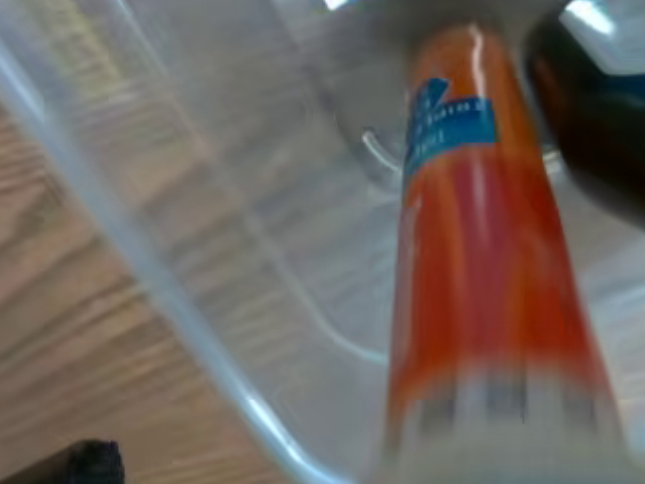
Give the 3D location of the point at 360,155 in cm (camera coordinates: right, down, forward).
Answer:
(1.2, -2.5, 19.2)

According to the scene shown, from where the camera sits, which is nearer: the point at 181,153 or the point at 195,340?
the point at 181,153

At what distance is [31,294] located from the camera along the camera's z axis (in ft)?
0.776

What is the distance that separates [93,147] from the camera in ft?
0.673

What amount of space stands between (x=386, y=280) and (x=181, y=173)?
0.071 m

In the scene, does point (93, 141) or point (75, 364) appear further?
point (75, 364)

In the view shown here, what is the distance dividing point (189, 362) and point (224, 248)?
51 mm

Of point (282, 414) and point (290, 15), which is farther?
point (282, 414)

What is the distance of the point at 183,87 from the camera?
0.191 m

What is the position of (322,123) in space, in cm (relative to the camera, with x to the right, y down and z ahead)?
(0.1, -3.4, 19.0)

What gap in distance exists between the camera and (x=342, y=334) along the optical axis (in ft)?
0.742

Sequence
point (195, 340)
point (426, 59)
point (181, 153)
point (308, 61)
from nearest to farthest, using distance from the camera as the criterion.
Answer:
point (426, 59), point (308, 61), point (181, 153), point (195, 340)

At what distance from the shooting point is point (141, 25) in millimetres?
184

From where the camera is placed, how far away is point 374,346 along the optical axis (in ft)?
0.744

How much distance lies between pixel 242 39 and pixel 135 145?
47mm

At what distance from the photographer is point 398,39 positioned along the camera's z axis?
6.86 inches

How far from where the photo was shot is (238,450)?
0.261 m

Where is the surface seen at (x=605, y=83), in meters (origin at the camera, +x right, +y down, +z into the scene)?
(0.051, -0.029, 0.111)

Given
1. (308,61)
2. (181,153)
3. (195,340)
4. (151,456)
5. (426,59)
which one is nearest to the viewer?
(426,59)

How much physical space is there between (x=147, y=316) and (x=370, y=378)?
7.9cm

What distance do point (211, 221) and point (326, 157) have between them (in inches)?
1.71

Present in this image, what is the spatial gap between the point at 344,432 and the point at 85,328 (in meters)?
0.099

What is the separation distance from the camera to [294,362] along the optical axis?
23.5 cm
